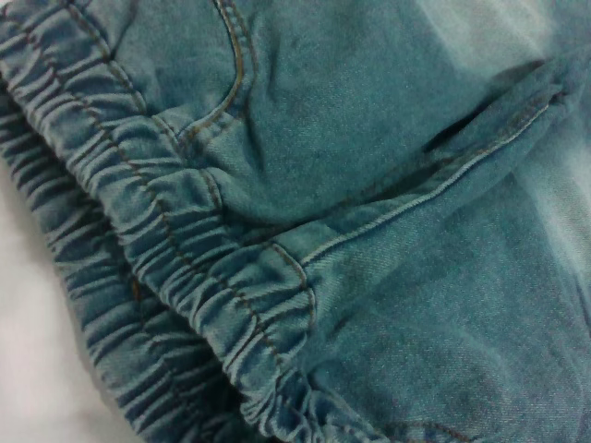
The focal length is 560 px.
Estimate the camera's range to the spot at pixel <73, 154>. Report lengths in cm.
19.0 cm.
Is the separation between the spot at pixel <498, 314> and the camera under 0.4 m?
Yep.
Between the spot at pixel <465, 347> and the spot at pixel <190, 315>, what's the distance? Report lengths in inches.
5.4 in.
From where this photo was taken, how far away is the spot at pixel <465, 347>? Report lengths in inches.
10.3 in.
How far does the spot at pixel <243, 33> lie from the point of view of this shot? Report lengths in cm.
26.3 cm.
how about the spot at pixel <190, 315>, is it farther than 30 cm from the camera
Nope.
